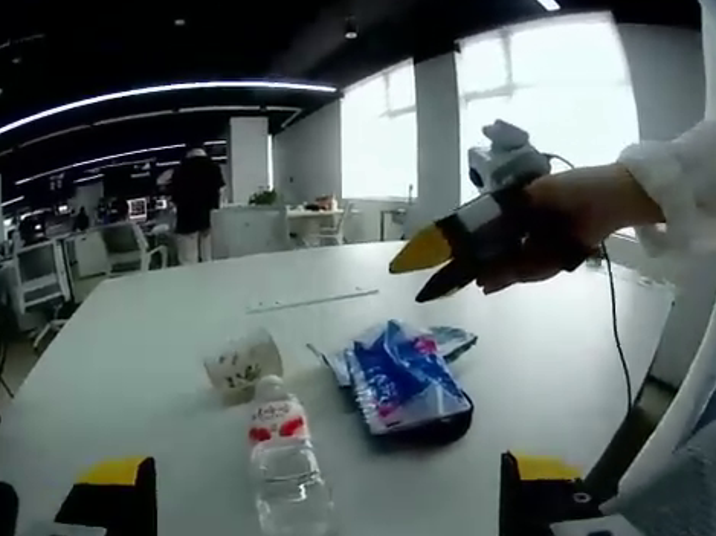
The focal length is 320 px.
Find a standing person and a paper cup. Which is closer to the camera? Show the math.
Standing person: at (193, 206), depth ≈ 250.9 cm
Paper cup: at (238, 367), depth ≈ 34.9 cm
Depths: 34.9 < 250.9
Closer to the camera: paper cup
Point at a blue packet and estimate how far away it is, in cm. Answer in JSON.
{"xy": [397, 385], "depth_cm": 30.6}
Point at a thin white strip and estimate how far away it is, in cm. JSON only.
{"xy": [315, 301], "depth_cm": 67.6}
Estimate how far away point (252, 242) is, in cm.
179.6
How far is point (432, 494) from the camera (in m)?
0.227
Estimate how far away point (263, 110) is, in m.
4.950
